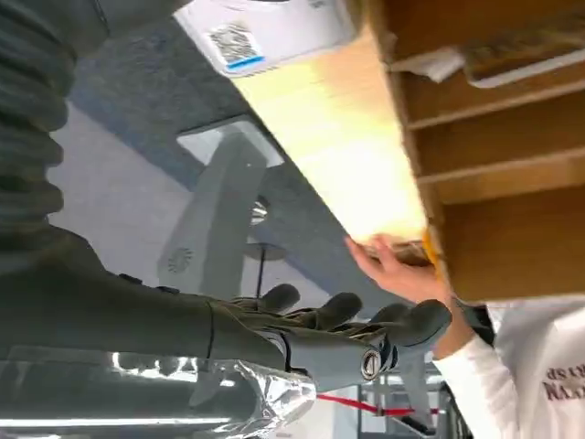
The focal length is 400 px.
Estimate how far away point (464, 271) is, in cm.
22.6
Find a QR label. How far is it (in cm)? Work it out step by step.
Location: (231, 38)
Endpoints: (225, 26), (246, 65)
Size in the image = sqrt((246 - 225)^2 + (65 - 26)^2) = 44 px
Actual size: about 2.2 cm
Distance from the camera = focal length * actual size / size in the image = 400 * 2.2 / 44 = 20.0 cm
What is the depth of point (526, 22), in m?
0.135
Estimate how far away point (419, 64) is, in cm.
15.5
